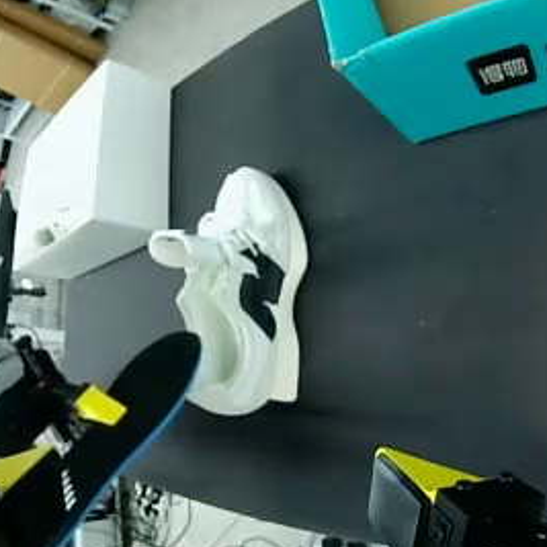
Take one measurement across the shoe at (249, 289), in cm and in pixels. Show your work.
Real size: about 14.1 cm
Edge pixels: (179, 308), (302, 275)
Size in pixels = sqrt((302 - 179)^2 + (308 - 275)^2) = 127 px
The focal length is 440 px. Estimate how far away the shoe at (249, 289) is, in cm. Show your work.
Depth = focal length * real size / size in pixels = 440 * 14.1 / 127 = 48.9 cm
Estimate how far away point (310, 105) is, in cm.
50.4
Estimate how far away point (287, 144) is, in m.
0.527
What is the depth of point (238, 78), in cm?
61.2
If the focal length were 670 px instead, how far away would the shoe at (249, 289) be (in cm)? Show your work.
Depth = focal length * real size / size in pixels = 670 * 14.1 / 127 = 74.4 cm
